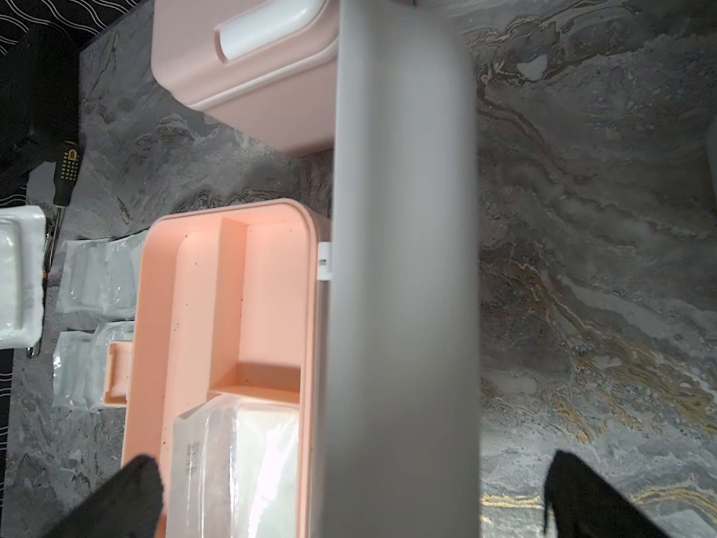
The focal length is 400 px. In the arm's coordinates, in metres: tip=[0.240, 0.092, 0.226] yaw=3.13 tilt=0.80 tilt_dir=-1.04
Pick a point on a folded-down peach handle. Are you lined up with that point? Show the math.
Folded-down peach handle: at (119, 351)
Where the gripper would land if it went straight down: (504, 388)
Error right in the image ~ -0.293 m
Error up in the image ~ 0.021 m
Image right, in the arm's axes = (cos(yaw), sin(yaw)) = (cos(3.13), sin(3.13)) = (-1.000, 0.012)
Image up, in the arm's axes = (-sin(yaw), cos(yaw)) = (-0.012, -1.000)
Move = error right * image right + error up * image up = -0.293 * (-1.000, 0.012) + 0.021 * (-0.012, -1.000) = (0.293, -0.025) m
New position = tip + move = (0.240, 0.092) + (0.293, -0.025) = (0.533, 0.067) m
Length of the move = sqrt(0.293**2 + (-0.025)**2) = 0.294 m
Lined up (within 0.02 m)? 0.294 >= 0.02, so no
